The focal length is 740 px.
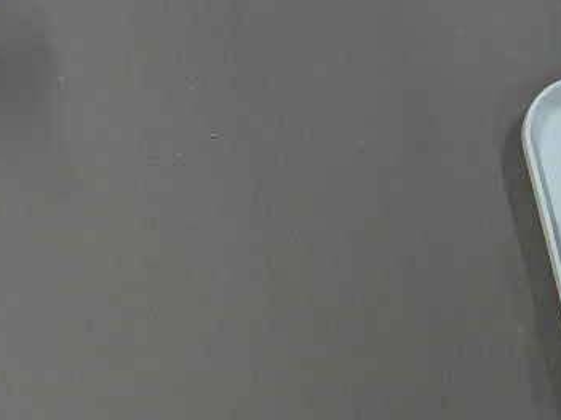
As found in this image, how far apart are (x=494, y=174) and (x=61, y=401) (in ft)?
0.873

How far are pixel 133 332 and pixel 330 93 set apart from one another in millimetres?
171

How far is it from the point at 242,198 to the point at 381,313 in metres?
0.097

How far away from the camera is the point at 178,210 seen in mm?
401

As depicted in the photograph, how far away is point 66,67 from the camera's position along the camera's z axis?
1.328 ft

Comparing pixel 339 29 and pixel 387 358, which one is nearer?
pixel 387 358

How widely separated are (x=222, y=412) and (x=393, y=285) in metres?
0.115

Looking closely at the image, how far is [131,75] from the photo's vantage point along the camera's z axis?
409 mm

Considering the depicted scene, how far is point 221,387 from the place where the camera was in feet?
1.276

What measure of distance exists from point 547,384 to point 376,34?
21.4 centimetres

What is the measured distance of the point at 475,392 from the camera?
16.02 inches

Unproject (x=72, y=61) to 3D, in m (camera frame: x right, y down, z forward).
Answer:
(-0.115, -0.083, 0.406)

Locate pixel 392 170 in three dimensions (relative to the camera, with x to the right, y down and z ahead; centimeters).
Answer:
(6.2, -2.2, 42.1)

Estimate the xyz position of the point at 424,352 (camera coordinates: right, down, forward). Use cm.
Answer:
(7.7, 7.6, 40.7)

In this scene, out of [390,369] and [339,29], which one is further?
[339,29]

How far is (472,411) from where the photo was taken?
1.329ft

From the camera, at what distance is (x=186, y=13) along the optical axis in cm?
41.9

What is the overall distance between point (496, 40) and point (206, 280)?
8.50 inches

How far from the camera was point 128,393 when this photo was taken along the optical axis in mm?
382

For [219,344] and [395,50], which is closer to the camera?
[219,344]

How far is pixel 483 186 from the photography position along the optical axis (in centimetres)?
42.6
